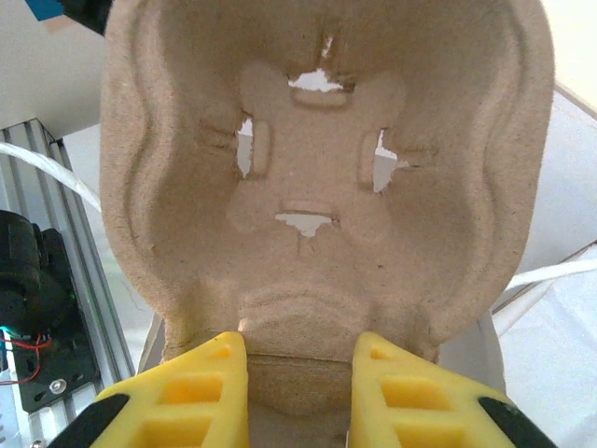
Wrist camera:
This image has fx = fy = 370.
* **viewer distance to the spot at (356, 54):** 10.6 centimeters
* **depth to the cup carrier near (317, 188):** 12.4 centimeters
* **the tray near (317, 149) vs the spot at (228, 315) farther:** the tray near (317, 149)
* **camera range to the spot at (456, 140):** 9.2 centimeters
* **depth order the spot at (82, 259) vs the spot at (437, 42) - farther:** the spot at (82, 259)
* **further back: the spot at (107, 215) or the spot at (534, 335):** the spot at (534, 335)
